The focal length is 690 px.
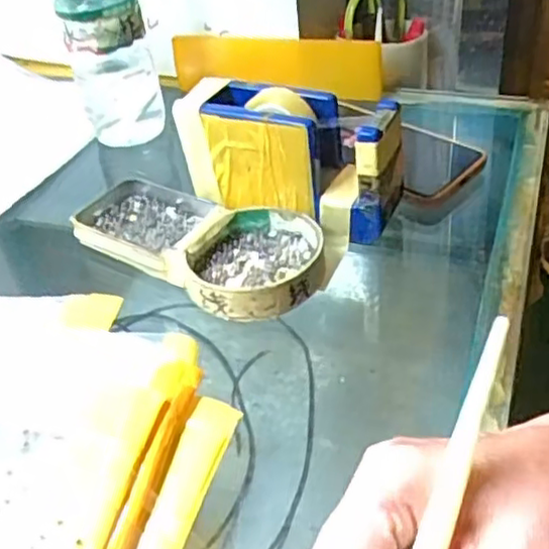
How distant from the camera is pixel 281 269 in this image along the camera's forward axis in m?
0.415

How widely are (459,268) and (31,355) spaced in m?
0.429

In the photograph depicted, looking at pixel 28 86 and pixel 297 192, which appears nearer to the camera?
pixel 297 192

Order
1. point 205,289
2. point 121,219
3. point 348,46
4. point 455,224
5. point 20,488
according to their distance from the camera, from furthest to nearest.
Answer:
point 455,224
point 348,46
point 121,219
point 205,289
point 20,488

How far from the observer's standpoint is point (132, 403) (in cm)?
31.2

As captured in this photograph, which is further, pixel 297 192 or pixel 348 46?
pixel 348 46

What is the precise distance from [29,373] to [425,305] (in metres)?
0.375

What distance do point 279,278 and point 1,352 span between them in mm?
155

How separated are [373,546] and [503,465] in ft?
0.169

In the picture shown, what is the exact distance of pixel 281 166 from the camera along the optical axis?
0.416 meters

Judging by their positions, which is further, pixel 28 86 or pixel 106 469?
pixel 28 86

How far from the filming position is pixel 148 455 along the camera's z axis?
290 millimetres

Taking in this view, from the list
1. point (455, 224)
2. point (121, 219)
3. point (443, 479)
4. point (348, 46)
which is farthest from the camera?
point (455, 224)

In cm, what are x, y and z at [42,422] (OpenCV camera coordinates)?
(-10.0, 6.3, 30.5)

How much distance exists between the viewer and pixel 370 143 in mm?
377

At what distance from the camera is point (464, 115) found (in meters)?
0.568

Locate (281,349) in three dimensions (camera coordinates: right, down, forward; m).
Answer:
(0.006, 0.065, 0.598)

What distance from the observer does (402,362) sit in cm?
56.4

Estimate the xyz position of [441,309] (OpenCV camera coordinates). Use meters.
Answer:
(0.150, 0.031, 0.613)

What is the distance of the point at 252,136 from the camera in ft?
1.350

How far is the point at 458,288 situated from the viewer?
0.637 metres

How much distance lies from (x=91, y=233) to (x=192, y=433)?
187 millimetres
